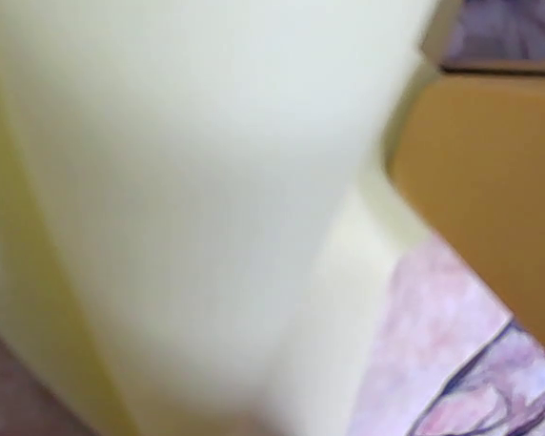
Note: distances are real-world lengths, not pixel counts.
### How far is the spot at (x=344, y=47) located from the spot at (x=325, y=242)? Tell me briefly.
Roughly 2.5 cm.

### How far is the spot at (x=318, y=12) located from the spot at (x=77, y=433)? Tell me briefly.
Roughly 5.3 cm.

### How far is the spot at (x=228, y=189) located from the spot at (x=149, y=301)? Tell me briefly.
Roughly 1.5 cm.

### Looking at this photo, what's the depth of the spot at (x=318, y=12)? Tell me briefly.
It's 6.9 cm away.

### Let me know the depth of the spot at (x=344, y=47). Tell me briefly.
It's about 7.3 cm away.

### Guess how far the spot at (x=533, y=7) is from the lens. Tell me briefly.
10.7 cm, roughly.

